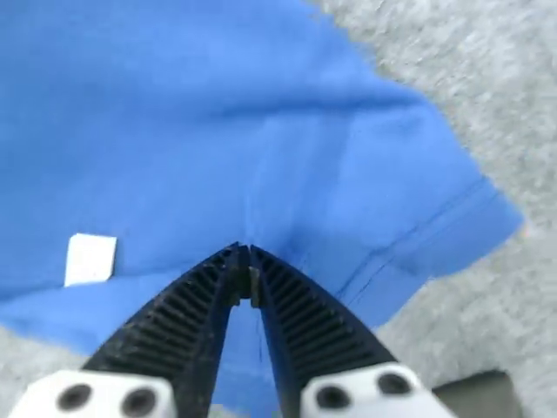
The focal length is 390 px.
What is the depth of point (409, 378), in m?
0.08
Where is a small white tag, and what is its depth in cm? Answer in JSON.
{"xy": [91, 258], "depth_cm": 15.5}
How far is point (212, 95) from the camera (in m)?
0.13
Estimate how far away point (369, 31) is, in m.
0.13
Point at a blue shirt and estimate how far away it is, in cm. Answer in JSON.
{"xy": [218, 131], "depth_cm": 13.5}
